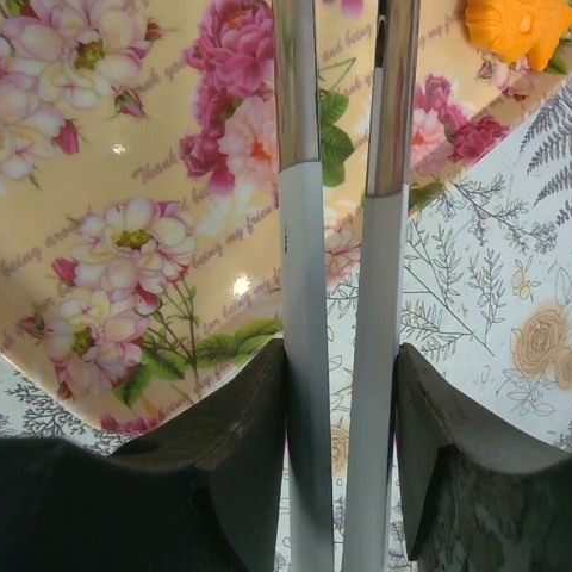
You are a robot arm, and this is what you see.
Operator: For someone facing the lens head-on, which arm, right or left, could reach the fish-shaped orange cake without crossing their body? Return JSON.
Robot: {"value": "left"}
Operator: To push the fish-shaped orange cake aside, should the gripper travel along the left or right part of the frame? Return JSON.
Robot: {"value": "right"}
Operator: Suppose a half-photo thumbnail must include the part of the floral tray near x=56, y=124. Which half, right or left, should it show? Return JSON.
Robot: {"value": "left"}
